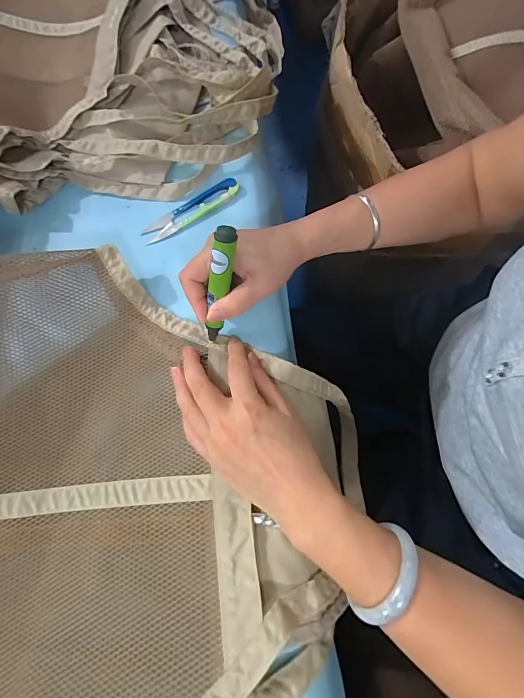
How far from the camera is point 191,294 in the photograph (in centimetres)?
29.9

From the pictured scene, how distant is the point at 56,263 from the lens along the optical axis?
1.007ft

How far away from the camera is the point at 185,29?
1.361 feet

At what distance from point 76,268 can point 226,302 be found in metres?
0.156

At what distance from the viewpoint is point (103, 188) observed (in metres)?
0.385

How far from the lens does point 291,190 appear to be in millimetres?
1222

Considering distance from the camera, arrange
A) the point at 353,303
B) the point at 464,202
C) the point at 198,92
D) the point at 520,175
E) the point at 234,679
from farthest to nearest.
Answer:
the point at 353,303 > the point at 198,92 > the point at 464,202 > the point at 520,175 > the point at 234,679

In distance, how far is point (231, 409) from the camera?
0.926 ft

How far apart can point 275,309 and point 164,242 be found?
146 mm

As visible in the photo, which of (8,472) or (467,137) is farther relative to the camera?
(467,137)

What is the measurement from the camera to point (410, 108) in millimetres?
591

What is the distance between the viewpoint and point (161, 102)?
0.373 metres

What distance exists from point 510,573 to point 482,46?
25.04 inches

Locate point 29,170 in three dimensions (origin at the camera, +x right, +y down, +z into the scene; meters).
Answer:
(-0.265, -0.204, 0.356)

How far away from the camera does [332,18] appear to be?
52.2 centimetres

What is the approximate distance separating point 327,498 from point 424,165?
319 millimetres

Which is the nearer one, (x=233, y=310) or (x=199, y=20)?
(x=233, y=310)

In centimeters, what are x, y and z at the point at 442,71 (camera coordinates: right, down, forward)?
(23.4, -36.5, 43.9)

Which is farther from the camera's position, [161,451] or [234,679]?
[161,451]

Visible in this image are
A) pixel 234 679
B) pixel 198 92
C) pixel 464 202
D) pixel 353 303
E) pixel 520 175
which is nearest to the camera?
pixel 234 679

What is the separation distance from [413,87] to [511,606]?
686mm

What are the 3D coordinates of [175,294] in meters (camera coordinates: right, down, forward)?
(-0.093, -0.060, 0.358)

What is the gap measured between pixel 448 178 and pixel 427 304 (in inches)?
8.41
